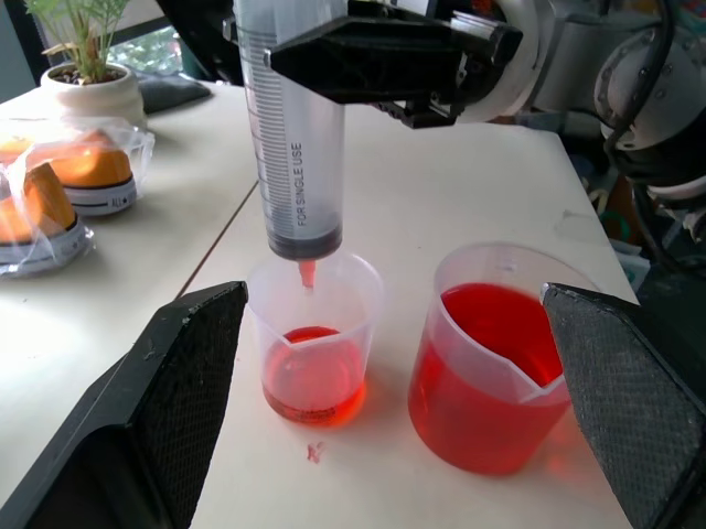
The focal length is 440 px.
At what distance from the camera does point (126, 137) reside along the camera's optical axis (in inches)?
15.49

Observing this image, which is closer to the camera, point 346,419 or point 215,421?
point 215,421

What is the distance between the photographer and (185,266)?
365mm

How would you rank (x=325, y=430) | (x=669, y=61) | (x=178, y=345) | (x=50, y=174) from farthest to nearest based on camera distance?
1. (x=50, y=174)
2. (x=325, y=430)
3. (x=669, y=61)
4. (x=178, y=345)

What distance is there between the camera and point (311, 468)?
24.3 centimetres

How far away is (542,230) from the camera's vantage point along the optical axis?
0.448m

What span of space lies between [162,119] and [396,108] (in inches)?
19.72

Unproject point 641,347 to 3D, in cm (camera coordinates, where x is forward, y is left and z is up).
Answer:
(6.8, -4.5, -1.3)

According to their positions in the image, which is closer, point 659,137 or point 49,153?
point 659,137

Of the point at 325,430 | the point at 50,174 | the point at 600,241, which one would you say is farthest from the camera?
the point at 600,241

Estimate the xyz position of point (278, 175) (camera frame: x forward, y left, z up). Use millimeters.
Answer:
(187, 32, 39)

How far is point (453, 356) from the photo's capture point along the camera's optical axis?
20.2 centimetres

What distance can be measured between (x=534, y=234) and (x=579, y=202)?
10.3 cm

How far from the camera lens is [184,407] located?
6.9 cm

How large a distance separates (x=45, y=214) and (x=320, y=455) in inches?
10.53

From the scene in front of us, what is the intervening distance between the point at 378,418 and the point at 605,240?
320mm

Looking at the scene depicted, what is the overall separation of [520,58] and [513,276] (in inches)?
4.34

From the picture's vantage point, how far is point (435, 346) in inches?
8.56

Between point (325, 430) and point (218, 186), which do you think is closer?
point (325, 430)

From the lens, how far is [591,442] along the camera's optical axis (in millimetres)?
81

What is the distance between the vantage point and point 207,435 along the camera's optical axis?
0.250ft

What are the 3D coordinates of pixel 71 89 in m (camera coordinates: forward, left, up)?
(0.446, 0.294, 0.184)

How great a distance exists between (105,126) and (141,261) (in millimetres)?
129
